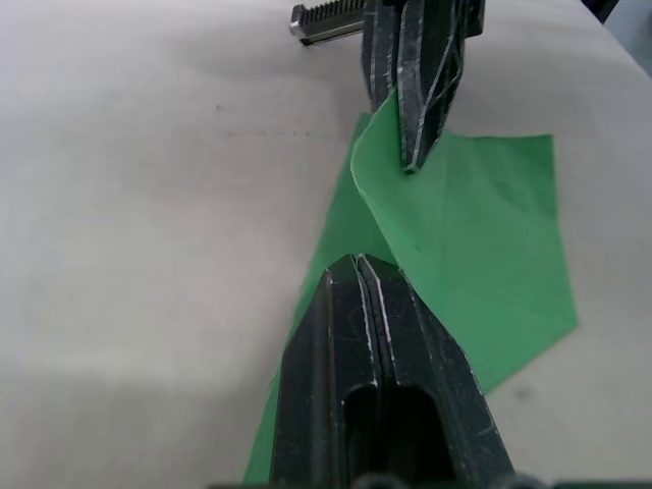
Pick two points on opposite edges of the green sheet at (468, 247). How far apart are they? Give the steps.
Physical size ≈ 7.4 cm
Endpoints: (331, 203), (567, 280)
Size in the image = √((567 - 331)² + (280 - 203)²) = 248 px
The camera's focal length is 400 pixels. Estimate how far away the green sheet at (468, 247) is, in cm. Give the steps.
Distance from the camera = focal length · physical size / size in the image = 400 · 7.4 / 248 = 11.9 cm
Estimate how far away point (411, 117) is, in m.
0.120
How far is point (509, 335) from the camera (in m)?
0.104
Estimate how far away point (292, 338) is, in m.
0.072
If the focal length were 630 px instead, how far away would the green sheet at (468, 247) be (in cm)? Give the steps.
Distance from the camera = focal length · physical size / size in the image = 630 · 7.4 / 248 = 18.8 cm
